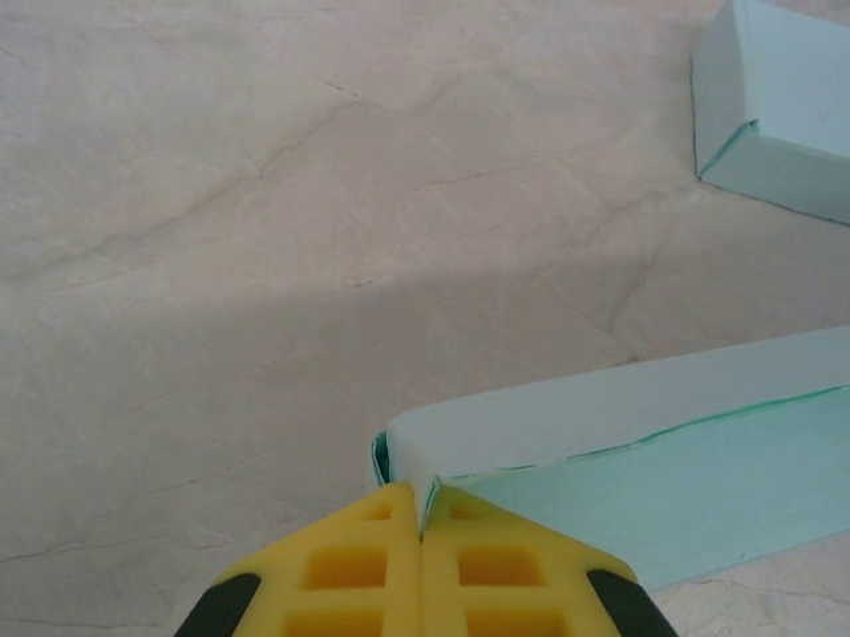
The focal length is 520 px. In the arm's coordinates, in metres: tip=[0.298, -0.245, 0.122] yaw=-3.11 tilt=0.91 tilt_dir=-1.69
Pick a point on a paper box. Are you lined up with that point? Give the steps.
Paper box: at (772, 65)
Spot straight below the gripper: (363, 542)
Error right in the image ≈ 0.199 m
Error up in the image ≈ 0.226 m
Image right, in the arm's axes = (cos(yaw), sin(yaw)) = (cos(-3.11), sin(-3.11)) = (-1.000, -0.032)
Image up, in the arm's axes = (-sin(yaw), cos(yaw)) = (0.032, -1.000)
Move = error right × image right + error up × image up = 0.199 × (-1.000, -0.032) + 0.226 × (0.032, -1.000) = (-0.192, -0.232) m
New position = tip + move = (0.298, -0.245) + (-0.192, -0.232) = (0.106, -0.477) m
Distance to move = √((-0.192)² + (-0.232)²) = 0.301 m
Lined up (within 0.02 m)? 0.301 ≥ 0.02, so no
